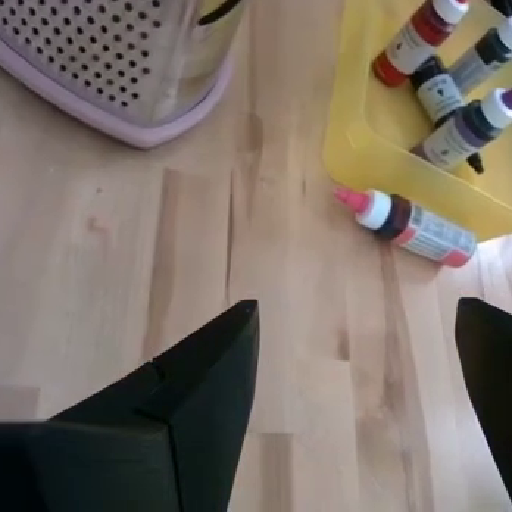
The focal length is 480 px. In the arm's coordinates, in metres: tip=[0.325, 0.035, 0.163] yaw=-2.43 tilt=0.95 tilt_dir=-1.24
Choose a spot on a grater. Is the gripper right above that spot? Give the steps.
Grater: at (112, 46)
Going straight down, the gripper lands at: (184, 422)
Error right in the image ≈ -0.076 m
Error up in the image ≈ 0.159 m
Image right, in the arm's axes = (cos(yaw), sin(yaw)) = (cos(-2.43), sin(-2.43)) = (-0.757, -0.653)
Image up, in the arm's axes = (-sin(yaw), cos(yaw)) = (0.653, -0.757)
Move = error right × image right + error up × image up = -0.076 × (-0.757, -0.653) + 0.159 × (0.653, -0.757) = (0.161, -0.071) m
New position = tip + move = (0.325, 0.035) + (0.161, -0.071) = (0.486, -0.036) m
Length of the move = √(0.161² + (-0.071)²) = 0.176 m
Lined up (within 0.02 m)? 0.176 ≥ 0.02, so no
